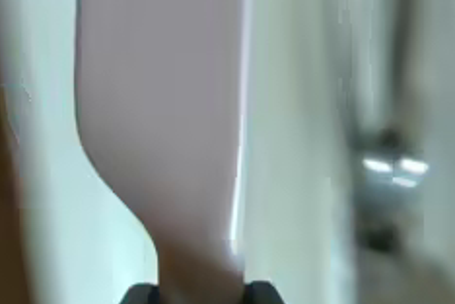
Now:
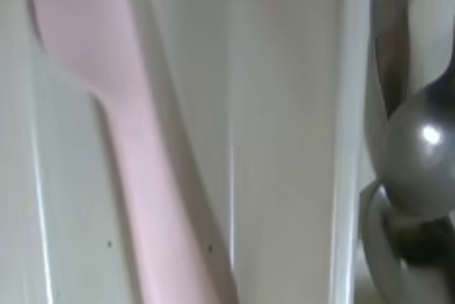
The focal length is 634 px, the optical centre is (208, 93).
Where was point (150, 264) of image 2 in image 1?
hidden
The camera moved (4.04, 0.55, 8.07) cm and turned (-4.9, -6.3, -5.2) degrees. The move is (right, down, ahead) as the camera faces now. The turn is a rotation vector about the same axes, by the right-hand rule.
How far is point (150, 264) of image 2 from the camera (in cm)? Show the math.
In image 1: hidden, so can't triangulate
Estimated depth ≈ 17.6 cm
